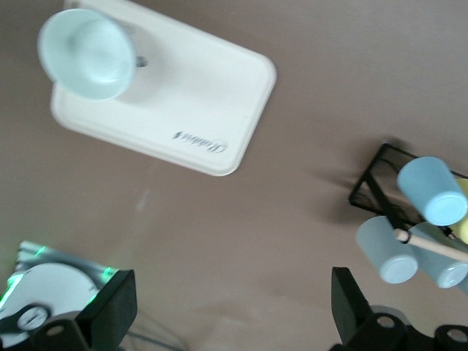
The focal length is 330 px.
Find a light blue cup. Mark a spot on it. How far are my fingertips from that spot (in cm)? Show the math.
Where the fingertips would meet: pixel (236, 274), depth ≈ 16.4 cm
Light blue cup: pixel (426, 180), depth ≈ 45.9 cm
Ahead = object depth − fingertip depth = 45.9 − 16.4 = 29.5 cm
Right of the fingertips ≈ 24.7 cm
Down from the fingertips ≈ -1.9 cm
Total distance = √(ahead² + right² + down²) = √(29.5² + 24.7² + (-1.9)²) = 38.5 cm
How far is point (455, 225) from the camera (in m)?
0.468
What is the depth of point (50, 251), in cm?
65.9
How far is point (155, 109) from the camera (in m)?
0.530
